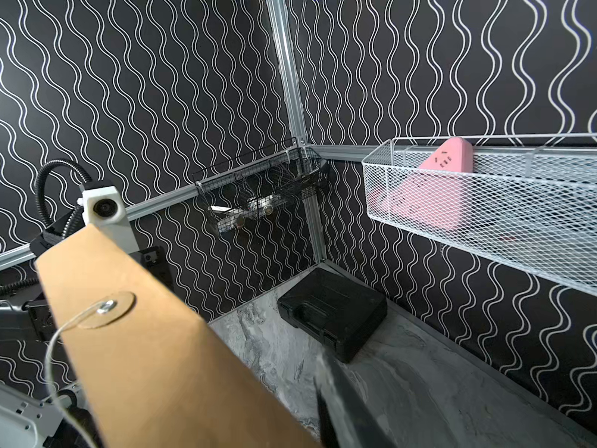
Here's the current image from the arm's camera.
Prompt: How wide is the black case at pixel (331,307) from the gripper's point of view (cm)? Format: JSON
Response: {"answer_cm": 22.7}

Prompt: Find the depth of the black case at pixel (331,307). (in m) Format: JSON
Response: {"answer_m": 0.646}

